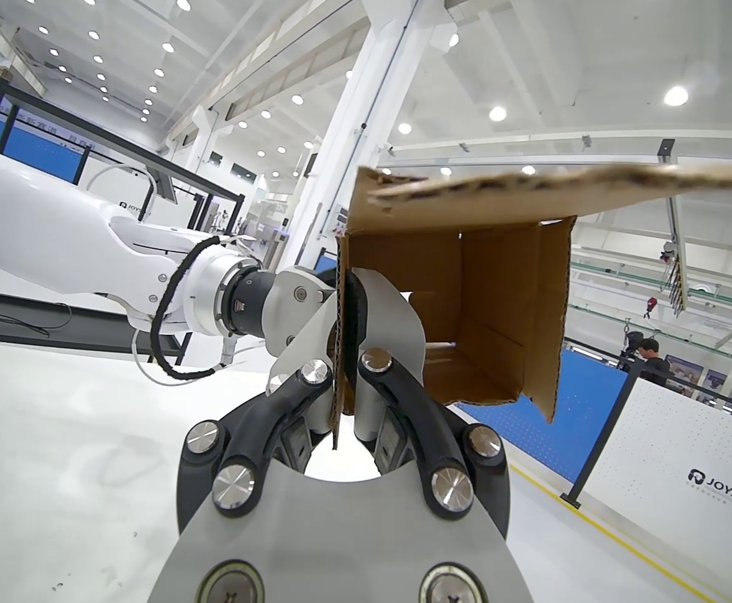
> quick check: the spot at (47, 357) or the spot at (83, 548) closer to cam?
the spot at (83, 548)
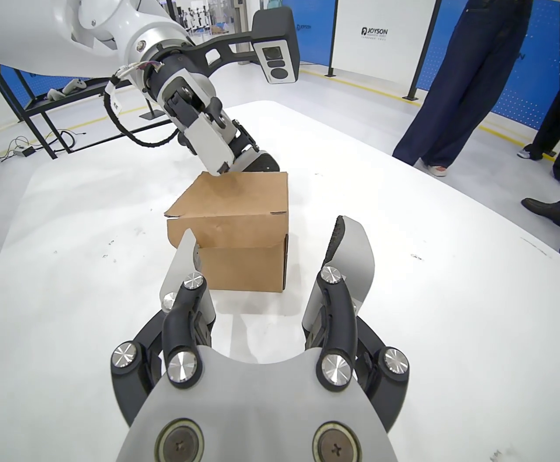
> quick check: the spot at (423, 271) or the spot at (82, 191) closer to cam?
the spot at (423, 271)
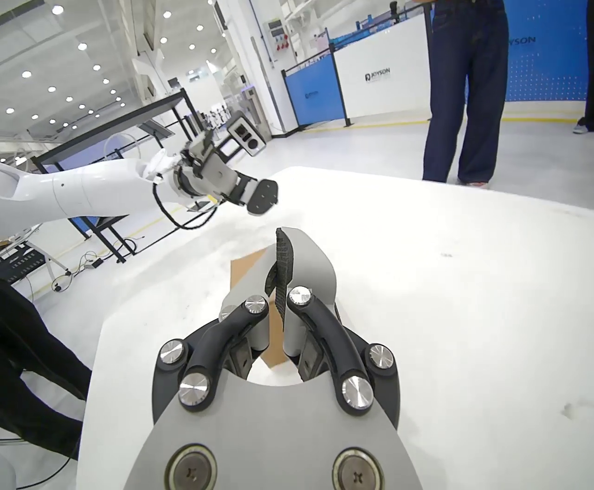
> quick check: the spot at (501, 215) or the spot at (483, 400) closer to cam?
the spot at (483, 400)
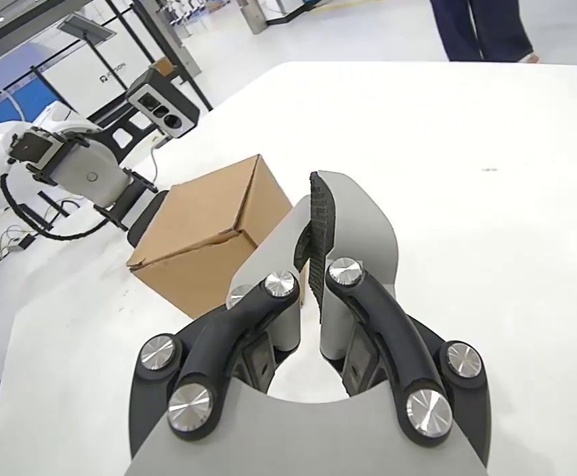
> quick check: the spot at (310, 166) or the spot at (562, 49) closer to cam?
the spot at (310, 166)
